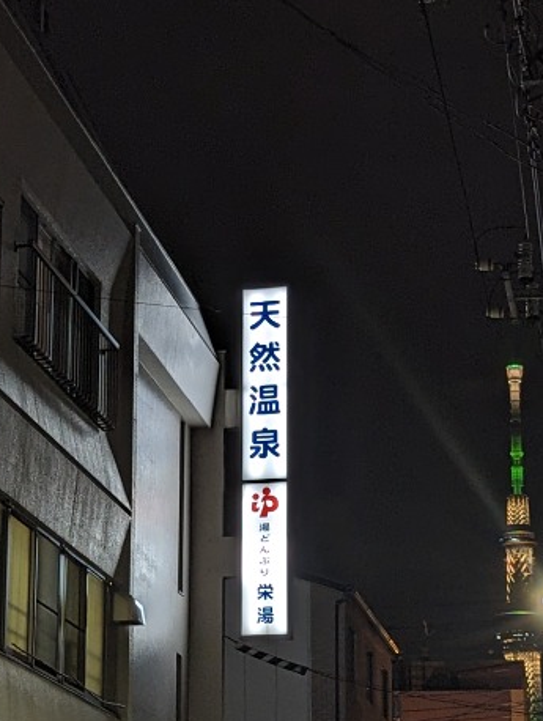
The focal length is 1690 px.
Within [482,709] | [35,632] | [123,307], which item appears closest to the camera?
[35,632]

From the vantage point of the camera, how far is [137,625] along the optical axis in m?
23.3

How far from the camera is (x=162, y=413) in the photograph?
2595cm

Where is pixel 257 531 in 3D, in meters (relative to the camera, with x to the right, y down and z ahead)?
(-0.22, 2.69, 26.66)

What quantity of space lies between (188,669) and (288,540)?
2637 mm

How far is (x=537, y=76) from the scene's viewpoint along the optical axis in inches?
641

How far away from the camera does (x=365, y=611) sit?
165 feet

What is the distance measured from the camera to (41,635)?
65.6 ft

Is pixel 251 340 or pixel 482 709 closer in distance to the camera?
pixel 251 340

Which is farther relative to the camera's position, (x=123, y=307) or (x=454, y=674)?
(x=454, y=674)

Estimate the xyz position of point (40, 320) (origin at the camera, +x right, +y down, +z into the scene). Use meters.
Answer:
(-2.79, -0.48, 20.43)

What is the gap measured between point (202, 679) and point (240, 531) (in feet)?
7.98

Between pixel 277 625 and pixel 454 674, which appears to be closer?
pixel 277 625

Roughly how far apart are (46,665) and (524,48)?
30.3 ft

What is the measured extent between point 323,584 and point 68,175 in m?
28.2

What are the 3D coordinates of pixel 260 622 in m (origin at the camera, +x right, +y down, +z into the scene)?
(-0.17, 4.12, 26.49)

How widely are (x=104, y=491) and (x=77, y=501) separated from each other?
43.5 inches

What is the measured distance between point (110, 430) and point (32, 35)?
527 centimetres

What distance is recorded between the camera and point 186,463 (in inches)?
1071

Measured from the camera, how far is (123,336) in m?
23.4

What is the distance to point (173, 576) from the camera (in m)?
25.9

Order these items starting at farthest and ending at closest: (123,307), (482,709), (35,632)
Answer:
(482,709), (123,307), (35,632)

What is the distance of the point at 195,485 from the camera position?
89.8 feet
